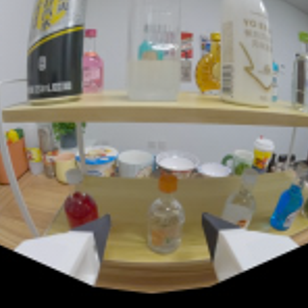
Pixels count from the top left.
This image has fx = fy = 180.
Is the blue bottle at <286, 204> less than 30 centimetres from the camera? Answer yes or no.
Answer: yes
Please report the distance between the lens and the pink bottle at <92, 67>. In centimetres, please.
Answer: 21.9 centimetres
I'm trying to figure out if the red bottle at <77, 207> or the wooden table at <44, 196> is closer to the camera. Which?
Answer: the red bottle
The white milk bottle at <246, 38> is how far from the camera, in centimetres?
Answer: 11.3 centimetres
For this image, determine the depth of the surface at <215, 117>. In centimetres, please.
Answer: 11.9 centimetres
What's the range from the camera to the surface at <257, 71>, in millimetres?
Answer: 121 millimetres
